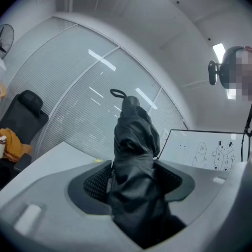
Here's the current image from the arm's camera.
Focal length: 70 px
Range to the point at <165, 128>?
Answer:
About 1.421 m.
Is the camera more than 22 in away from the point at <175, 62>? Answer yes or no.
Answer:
yes
